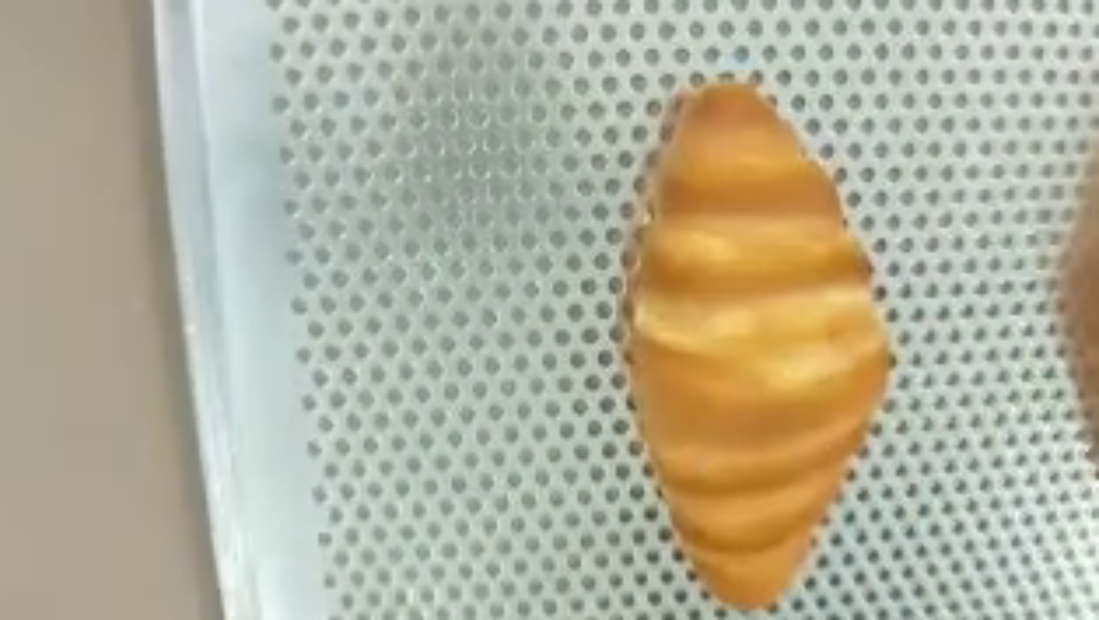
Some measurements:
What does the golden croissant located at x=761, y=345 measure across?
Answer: approx. 0.065m
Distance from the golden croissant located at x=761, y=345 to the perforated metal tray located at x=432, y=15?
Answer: approx. 0.123m
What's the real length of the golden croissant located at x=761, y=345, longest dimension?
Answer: approx. 0.131m
